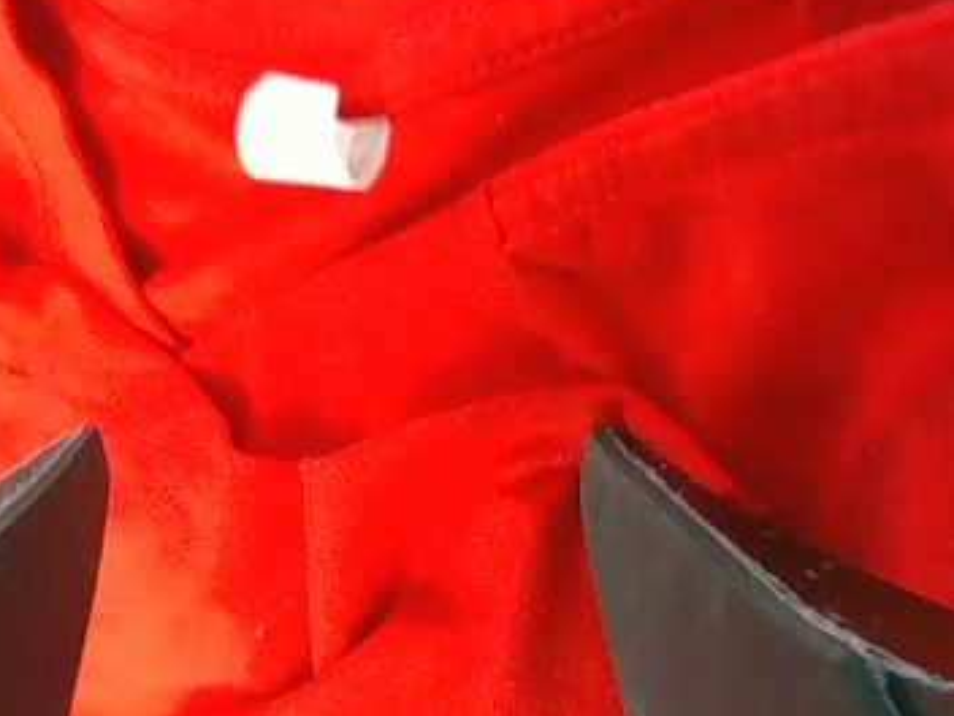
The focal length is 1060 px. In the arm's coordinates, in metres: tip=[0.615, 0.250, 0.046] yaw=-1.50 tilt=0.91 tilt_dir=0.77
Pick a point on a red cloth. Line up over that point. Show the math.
Red cloth: pixel (806, 85)
Where the gripper would land: (393, 438)
Gap right in the picture ≈ 0.054 m
Gap up in the picture ≈ 0.051 m
Picture right, in the arm's axes = (cos(yaw), sin(yaw)) = (cos(-1.50), sin(-1.50)) = (0.071, -0.997)
Picture up, in the arm's axes = (-sin(yaw), cos(yaw)) = (0.997, 0.071)
Move = gap right * picture right + gap up * picture up = 0.054 * (0.071, -0.997) + 0.051 * (0.997, 0.071) = (0.055, -0.050) m
New position = tip + move = (0.615, 0.250) + (0.055, -0.050) = (0.670, 0.200) m
Distance to move = sqrt(0.055^2 + (-0.050)^2) = 0.074 m
Lined up before the move (within 0.02 m)? 0.074 >= 0.02, so no
